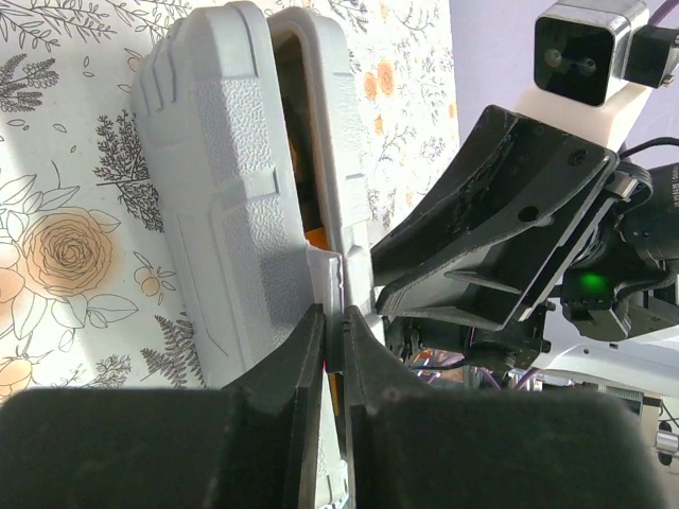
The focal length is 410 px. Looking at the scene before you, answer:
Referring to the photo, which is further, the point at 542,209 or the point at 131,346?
the point at 131,346

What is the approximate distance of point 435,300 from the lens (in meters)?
0.201

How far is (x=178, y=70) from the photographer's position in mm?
135

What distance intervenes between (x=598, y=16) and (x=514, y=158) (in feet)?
0.225

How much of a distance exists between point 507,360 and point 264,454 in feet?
1.423

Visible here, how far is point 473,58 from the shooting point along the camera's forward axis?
64.2cm

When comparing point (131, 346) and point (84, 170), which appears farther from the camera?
point (131, 346)

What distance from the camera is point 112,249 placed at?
20.3 cm

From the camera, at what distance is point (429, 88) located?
0.544 m

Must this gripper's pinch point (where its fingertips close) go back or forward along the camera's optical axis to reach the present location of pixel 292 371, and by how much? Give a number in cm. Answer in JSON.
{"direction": "back", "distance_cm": 6.4}

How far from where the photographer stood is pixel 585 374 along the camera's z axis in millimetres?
427

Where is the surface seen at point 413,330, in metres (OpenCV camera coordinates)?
(0.084, 0.084, 0.491)

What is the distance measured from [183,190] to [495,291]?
160 mm

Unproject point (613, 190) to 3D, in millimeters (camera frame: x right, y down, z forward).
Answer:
(126, -32, 190)

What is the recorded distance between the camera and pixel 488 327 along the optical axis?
0.708 feet

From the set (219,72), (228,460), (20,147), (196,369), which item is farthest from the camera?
(196,369)

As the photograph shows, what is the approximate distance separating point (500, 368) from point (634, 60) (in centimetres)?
32.8

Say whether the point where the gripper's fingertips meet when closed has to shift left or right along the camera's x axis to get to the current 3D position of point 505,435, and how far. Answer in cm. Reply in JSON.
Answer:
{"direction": "right", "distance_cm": 1.6}

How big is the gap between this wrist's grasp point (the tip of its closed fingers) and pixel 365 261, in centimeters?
2.5

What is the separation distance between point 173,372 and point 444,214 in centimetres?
17.3

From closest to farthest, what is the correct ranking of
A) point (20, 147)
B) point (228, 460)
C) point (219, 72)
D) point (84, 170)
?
point (228, 460) → point (219, 72) → point (20, 147) → point (84, 170)

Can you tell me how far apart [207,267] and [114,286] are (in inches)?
2.64

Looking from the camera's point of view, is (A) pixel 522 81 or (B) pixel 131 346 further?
(A) pixel 522 81

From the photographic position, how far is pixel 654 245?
0.235 metres

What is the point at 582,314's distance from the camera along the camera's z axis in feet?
0.992

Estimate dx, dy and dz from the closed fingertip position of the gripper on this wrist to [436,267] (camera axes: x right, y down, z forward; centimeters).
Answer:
(4.6, -1.5, 3.4)

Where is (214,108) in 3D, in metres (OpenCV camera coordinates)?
(-0.039, -0.047, 0.127)
